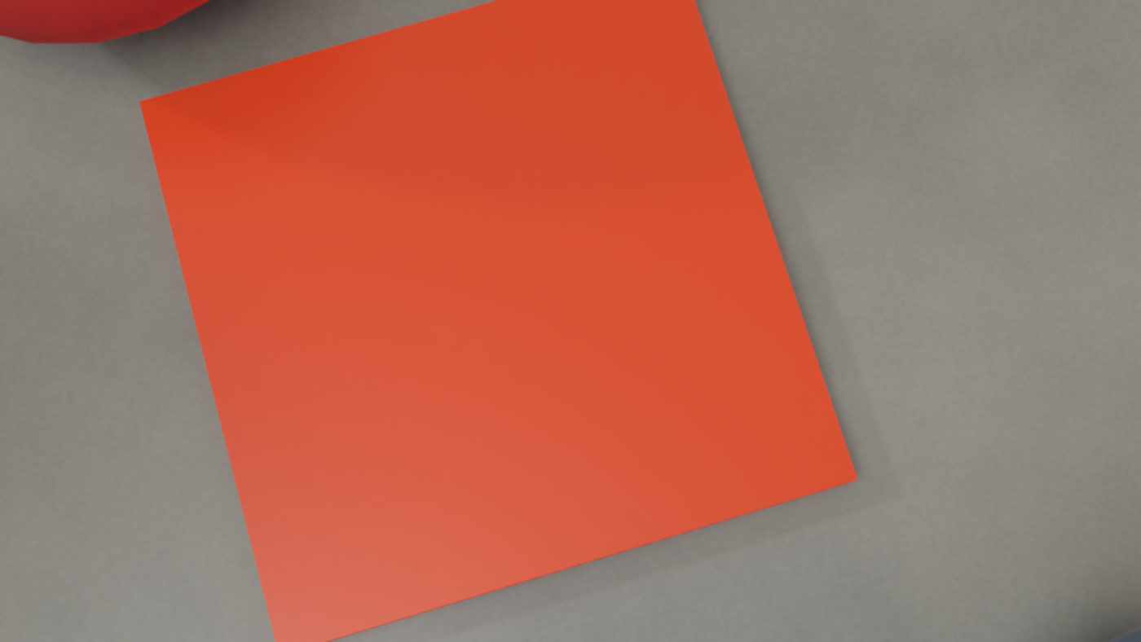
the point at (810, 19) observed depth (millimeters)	222
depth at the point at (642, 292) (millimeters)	209
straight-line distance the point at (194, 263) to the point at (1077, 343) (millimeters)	134
